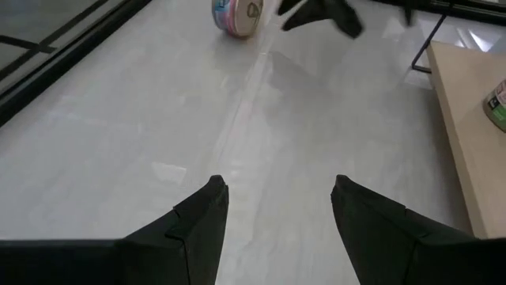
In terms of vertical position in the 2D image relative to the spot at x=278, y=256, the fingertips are further up.
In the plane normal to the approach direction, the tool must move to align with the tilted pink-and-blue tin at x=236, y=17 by 0.04 meters to the left and 0.10 meters up.
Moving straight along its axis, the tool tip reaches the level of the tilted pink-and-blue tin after 0.31 meters.
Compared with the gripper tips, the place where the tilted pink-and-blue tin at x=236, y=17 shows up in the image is higher.
